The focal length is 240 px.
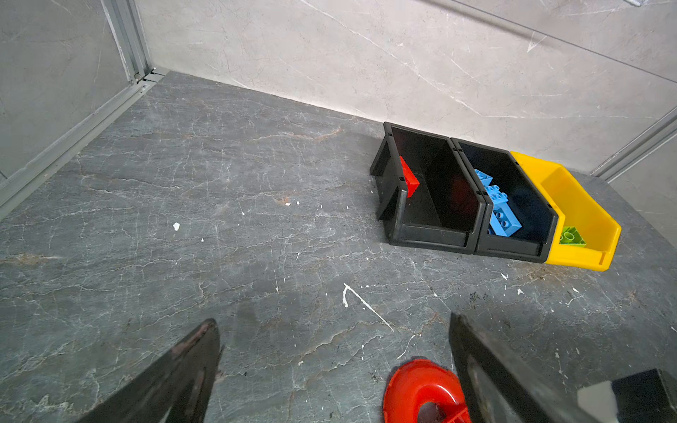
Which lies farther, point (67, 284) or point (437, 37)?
point (437, 37)

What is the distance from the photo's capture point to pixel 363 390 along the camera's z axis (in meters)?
0.217

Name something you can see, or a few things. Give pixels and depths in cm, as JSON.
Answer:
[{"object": "containers", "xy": [432, 237], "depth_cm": 30.5}]

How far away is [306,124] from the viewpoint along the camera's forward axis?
0.461 m

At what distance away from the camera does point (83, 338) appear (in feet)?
0.630

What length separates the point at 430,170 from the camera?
422 mm

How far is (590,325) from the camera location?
32.6 cm

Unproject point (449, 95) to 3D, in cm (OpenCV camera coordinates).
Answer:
(25.3, -22.3, 53.8)

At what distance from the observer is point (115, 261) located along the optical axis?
0.764ft

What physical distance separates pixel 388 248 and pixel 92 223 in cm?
33.8

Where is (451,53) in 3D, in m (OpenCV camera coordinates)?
(0.231, -0.280, 0.482)

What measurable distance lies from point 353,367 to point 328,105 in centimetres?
48.1

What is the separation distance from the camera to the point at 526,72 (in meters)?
0.506

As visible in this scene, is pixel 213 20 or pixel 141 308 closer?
pixel 141 308

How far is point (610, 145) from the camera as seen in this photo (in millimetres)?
632

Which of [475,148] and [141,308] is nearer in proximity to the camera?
[141,308]

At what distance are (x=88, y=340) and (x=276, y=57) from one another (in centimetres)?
48.4

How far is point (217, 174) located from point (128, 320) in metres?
0.182
